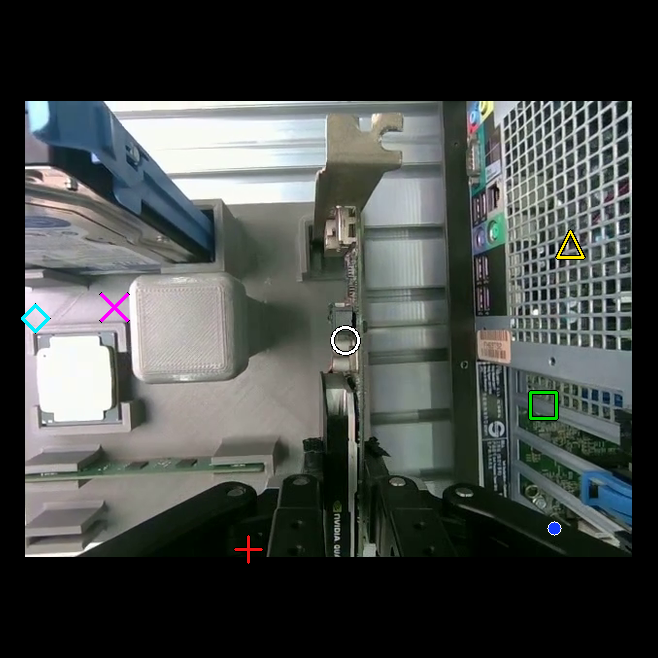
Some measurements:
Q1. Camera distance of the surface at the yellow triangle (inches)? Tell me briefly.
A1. Looks like 5.9 inches.

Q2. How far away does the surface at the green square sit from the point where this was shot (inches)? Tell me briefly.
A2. Somewhere near 8.0 inches.

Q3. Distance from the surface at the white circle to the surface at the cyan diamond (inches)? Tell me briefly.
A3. About 8.0 inches apart.

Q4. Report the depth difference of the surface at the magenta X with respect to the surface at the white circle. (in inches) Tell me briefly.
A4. By about 3.2 inches.

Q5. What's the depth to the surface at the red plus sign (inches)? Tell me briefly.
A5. Somewhere near 3.7 inches.

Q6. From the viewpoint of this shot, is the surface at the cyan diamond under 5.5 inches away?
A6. nope

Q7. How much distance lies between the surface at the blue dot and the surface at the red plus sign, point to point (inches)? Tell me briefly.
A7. Around 2.8 inches.

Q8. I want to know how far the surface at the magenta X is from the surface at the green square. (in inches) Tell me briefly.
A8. roughly 10.0 inches

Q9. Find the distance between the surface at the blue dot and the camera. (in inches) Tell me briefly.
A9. Estimated at 3.3 inches.

